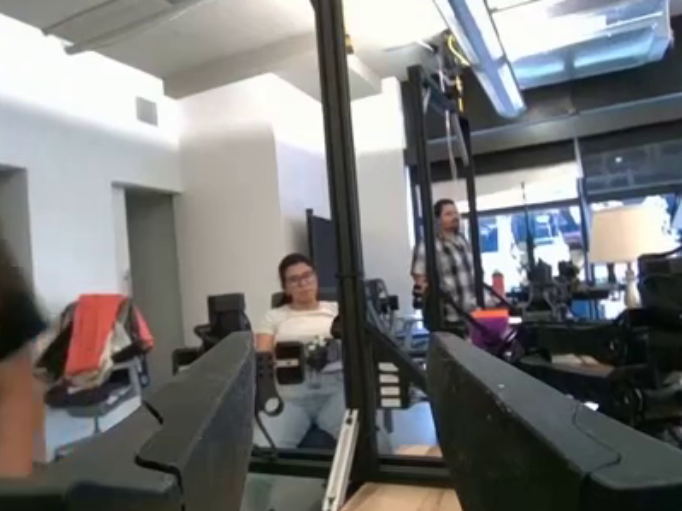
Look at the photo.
In terms of distance to the camera, between pixel (645,224) and pixel (388,216) the larger belongs to pixel (388,216).
In terms of distance to the camera, between pixel (265,156) and pixel (385,402) the larger belongs to pixel (265,156).
In terms of distance to the camera, between pixel (604,127) and pixel (284,467) the larger belongs to pixel (604,127).
The depth of pixel (103,301) is 380 cm.
The actual distance between pixel (604,127) and pixel (385,402) is close to 485 cm.
